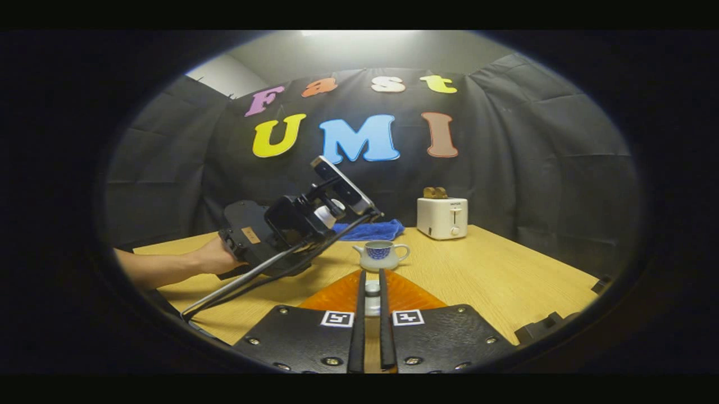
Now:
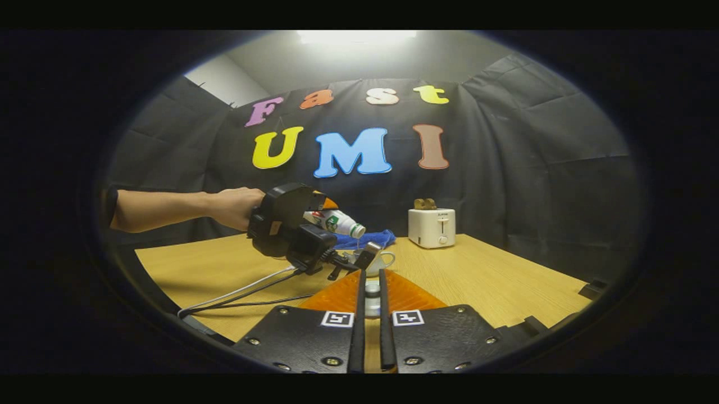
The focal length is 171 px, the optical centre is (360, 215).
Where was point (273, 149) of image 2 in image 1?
[275, 137]
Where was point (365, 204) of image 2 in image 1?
[372, 192]
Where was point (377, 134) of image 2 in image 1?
[384, 121]
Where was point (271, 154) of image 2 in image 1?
[272, 142]
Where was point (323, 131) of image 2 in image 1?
[327, 117]
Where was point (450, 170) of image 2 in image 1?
[459, 158]
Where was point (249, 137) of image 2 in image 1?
[249, 126]
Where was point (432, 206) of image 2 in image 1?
[443, 195]
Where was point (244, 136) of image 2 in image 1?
[243, 126]
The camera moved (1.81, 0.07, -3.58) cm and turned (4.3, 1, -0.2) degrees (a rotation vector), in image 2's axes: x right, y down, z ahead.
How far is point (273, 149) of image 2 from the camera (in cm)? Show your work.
In image 1: (275, 137)
Lens distortion: too large to triangulate
Depth by eye ≈ 78.6 cm
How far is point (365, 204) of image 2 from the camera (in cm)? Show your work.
In image 1: (372, 192)
Lens distortion: small
Corrected for the turn = (372, 192) rotated by (-4.3, -1, 0.2) degrees = (369, 205)
Parallax in x = 369 - 365 = 4 px, too small to triangulate
Depth by eye ≈ 79.6 cm
